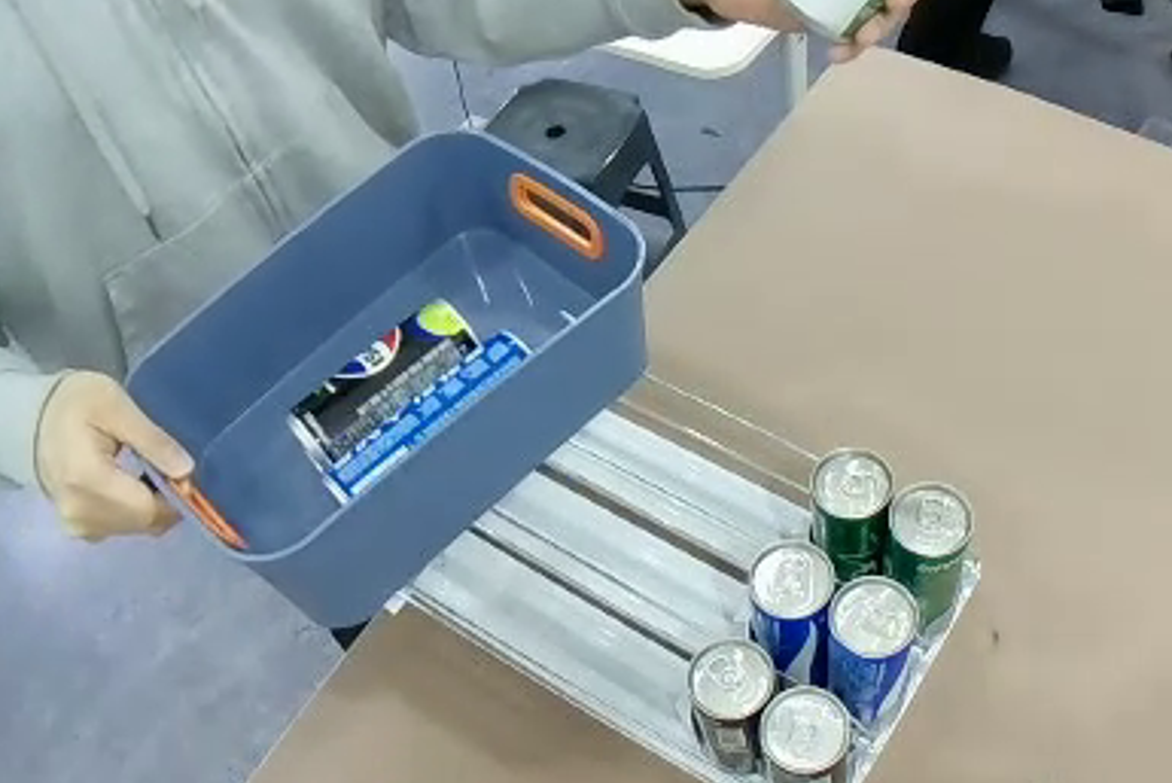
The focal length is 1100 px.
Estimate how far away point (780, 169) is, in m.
1.023
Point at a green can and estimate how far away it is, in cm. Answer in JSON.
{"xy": [933, 522], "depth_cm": 65.2}
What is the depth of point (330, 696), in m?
0.773
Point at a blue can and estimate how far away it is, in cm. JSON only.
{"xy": [872, 620], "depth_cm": 62.3}
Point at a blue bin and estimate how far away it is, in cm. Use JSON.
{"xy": [473, 223], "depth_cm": 73.1}
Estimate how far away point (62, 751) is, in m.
1.696
